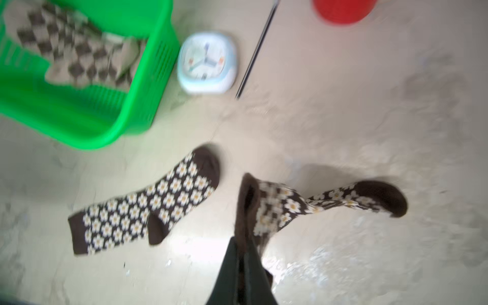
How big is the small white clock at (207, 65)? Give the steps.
Actual size ≈ 9.8 cm
Edge pixels: (207, 32), (207, 92)
Apparent size = 92 − 32 = 60 px
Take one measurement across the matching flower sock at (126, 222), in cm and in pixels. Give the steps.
Actual size ≈ 31.5 cm
Edge pixels: (73, 251), (219, 173)
Apparent size = √((219 − 73)² + (251 − 173)²) = 166 px
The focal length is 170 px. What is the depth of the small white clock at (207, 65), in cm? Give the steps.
Depth = focal length × actual size ÷ apparent size = 170 × 9.8 ÷ 60 = 27.8 cm
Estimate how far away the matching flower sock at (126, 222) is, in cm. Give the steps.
Depth = focal length × actual size ÷ apparent size = 170 × 31.5 ÷ 166 = 32.3 cm
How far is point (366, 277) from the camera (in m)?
0.25
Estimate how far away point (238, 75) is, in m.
0.31
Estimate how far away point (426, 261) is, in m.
0.24
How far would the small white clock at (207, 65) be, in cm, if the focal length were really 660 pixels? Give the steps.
Depth = focal length × actual size ÷ apparent size = 660 × 9.8 ÷ 60 = 107.8 cm
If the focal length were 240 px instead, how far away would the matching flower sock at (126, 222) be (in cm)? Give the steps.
Depth = focal length × actual size ÷ apparent size = 240 × 31.5 ÷ 166 = 45.5 cm
